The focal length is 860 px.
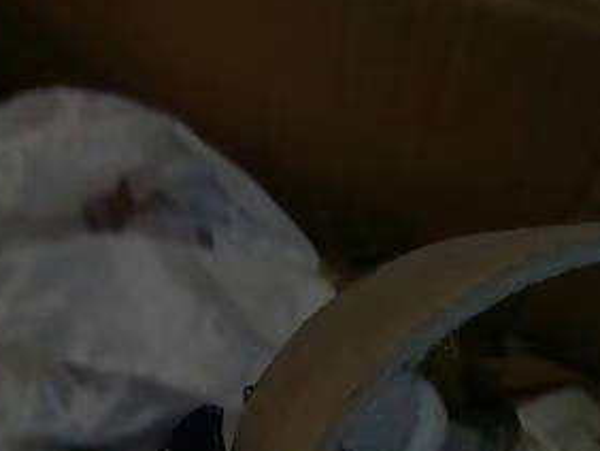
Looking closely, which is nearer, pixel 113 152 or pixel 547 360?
pixel 113 152

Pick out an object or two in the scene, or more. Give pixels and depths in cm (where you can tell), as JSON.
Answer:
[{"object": "brown cardboard ring", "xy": [554, 245]}, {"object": "bag", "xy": [90, 260], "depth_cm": 29.8}]

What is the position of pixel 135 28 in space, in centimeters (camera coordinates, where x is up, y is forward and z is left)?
(8.0, 35.7, 6.8)

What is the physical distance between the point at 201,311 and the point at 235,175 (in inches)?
2.85

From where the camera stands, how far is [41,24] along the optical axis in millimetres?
375

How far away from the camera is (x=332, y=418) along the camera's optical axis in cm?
7.1

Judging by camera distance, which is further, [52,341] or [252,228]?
[252,228]

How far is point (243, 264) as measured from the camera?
328 millimetres

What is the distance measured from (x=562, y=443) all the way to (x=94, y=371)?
7.85 inches

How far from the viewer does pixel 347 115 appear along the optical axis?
1.126ft

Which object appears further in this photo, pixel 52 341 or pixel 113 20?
pixel 113 20

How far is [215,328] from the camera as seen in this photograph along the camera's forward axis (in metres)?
0.287

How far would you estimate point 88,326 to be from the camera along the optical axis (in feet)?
0.917

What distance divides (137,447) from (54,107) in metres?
0.128

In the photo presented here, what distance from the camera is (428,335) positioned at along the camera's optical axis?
7.2cm

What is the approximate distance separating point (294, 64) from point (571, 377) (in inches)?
7.27

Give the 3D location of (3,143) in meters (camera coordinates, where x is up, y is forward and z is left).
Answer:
(0.029, 0.295, 0.103)

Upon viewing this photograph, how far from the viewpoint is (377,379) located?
0.234ft
